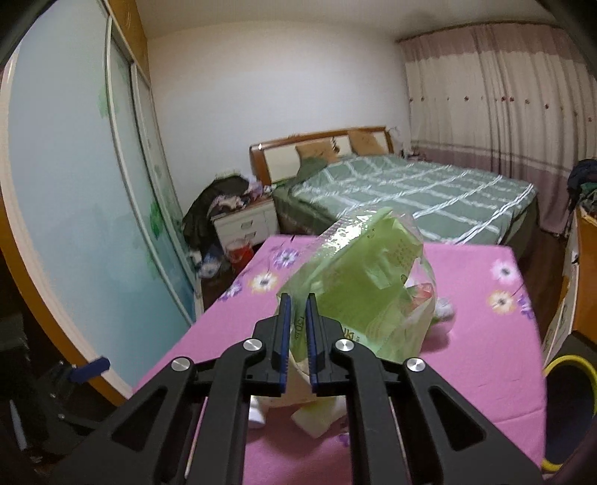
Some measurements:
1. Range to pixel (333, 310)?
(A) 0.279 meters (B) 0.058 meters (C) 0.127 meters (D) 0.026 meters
C
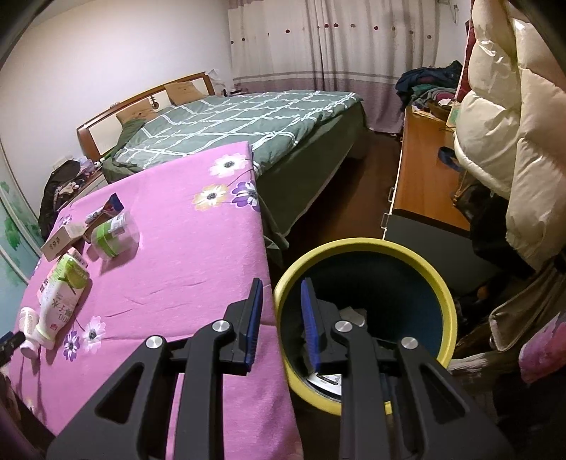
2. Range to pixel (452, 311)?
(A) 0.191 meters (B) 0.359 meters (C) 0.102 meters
A
